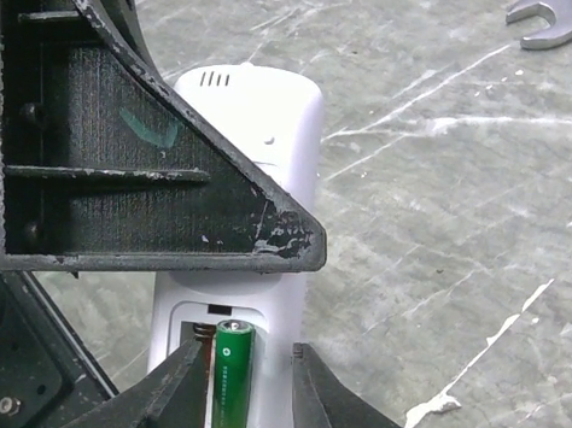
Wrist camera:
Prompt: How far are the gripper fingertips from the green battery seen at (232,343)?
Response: 0.007 m

